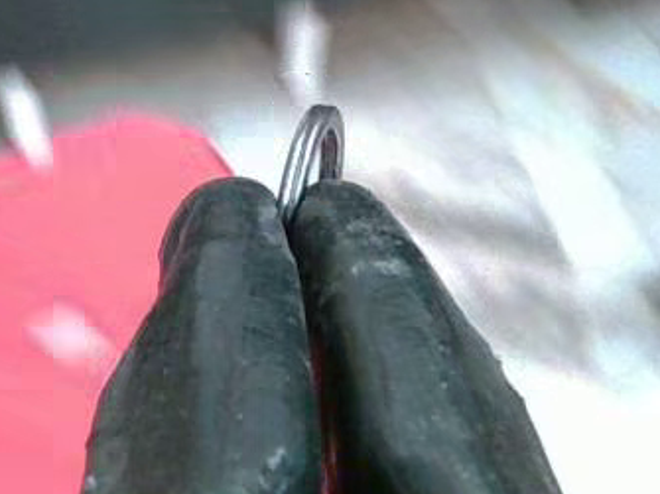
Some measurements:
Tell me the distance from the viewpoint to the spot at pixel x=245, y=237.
about 73 millimetres

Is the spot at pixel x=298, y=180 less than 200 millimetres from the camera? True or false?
true

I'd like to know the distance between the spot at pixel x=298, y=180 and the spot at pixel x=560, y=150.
about 1165 millimetres

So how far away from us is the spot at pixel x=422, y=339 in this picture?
about 63 millimetres

